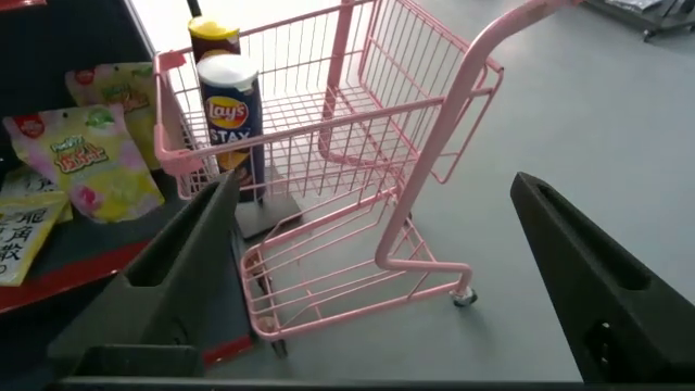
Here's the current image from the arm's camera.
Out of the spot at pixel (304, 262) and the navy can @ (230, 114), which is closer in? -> It's the navy can @ (230, 114).
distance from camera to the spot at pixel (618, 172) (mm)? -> The camera is 1472 mm from the spot at pixel (618, 172).
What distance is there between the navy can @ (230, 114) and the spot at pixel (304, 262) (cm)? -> Roughly 81.5 cm.
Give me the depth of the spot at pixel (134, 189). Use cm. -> I'd say 61.4 cm.
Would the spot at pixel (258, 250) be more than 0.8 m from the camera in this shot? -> yes
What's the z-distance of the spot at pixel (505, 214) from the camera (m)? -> Estimated at 1.323 m.
